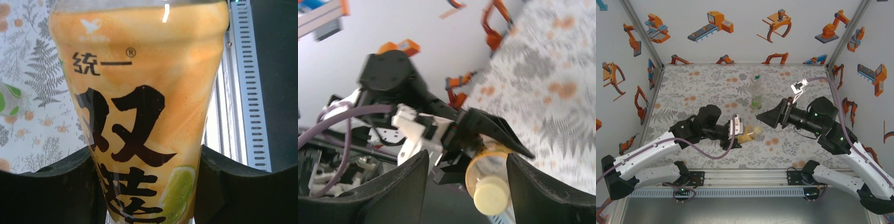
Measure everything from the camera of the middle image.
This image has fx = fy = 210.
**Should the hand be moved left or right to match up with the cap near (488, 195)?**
Right.

